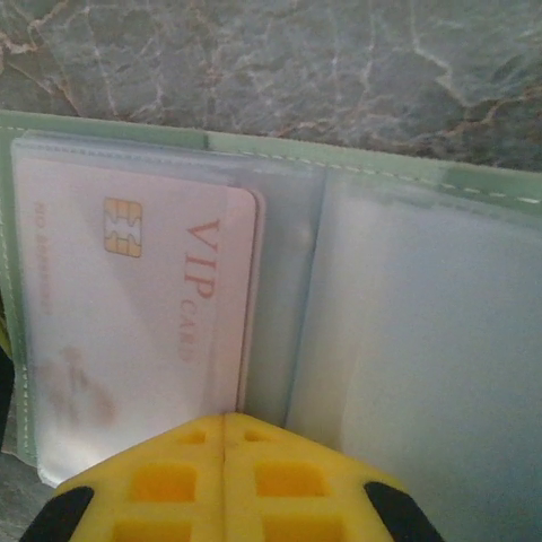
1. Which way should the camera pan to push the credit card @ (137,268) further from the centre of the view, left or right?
Right.
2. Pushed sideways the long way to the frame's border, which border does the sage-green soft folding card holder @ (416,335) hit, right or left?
Left.
